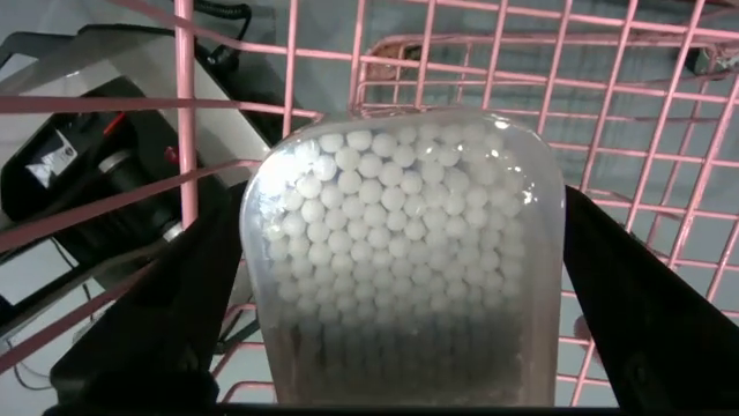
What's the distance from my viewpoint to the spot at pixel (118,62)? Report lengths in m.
0.561 meters
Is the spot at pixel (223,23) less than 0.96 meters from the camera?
yes
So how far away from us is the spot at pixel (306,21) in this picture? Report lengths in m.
0.720 meters
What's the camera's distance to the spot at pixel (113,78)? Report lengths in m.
0.573 meters
